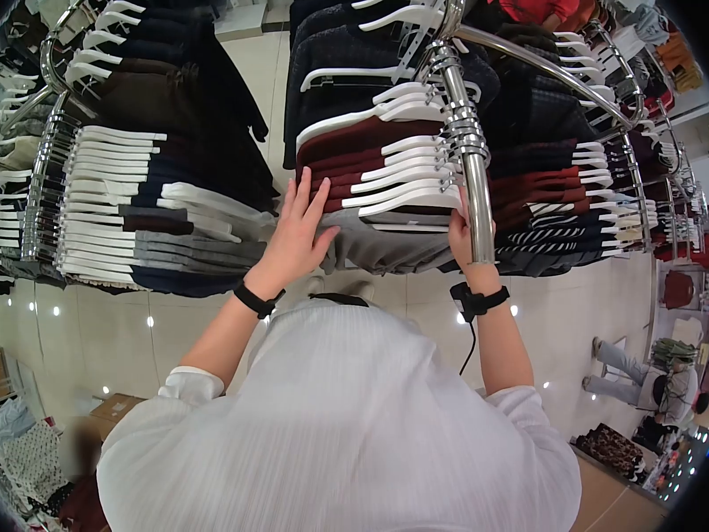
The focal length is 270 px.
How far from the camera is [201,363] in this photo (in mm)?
341

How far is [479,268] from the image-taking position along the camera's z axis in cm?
40.2

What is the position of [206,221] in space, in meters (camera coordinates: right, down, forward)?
(-0.310, -0.094, 0.509)

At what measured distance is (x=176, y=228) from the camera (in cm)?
43.1

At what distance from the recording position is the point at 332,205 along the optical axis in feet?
1.32

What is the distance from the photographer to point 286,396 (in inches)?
8.27

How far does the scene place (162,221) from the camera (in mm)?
401

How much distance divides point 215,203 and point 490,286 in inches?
22.14

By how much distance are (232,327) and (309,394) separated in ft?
0.63

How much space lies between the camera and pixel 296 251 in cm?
38.5

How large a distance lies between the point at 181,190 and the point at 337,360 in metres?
0.41

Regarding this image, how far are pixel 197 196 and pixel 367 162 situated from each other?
1.092ft

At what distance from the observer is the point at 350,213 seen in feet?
1.32

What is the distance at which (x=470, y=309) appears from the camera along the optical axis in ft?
1.47

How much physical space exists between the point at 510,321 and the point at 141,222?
65.7 cm

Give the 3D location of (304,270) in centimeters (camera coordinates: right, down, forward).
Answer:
(-7.4, 0.7, 40.5)

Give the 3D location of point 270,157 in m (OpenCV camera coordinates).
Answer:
(-0.486, -0.640, 1.458)
